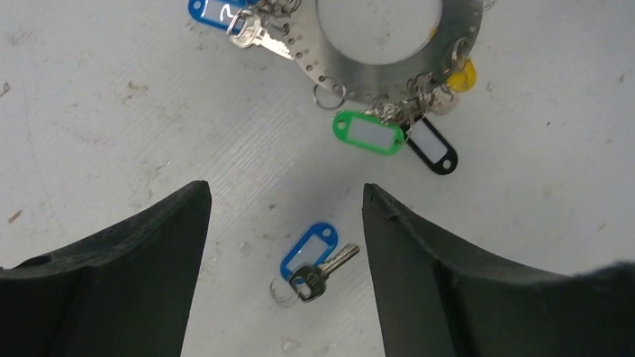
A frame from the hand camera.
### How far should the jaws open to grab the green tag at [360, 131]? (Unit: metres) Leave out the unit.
0.023

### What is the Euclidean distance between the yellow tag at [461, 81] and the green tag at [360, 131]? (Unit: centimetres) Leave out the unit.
7.7

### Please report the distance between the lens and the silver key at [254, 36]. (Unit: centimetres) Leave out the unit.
27.3

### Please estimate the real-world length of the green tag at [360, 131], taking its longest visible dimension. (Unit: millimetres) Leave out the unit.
50

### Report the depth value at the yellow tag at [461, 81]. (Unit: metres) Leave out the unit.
0.265

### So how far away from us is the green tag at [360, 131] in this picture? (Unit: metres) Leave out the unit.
0.266

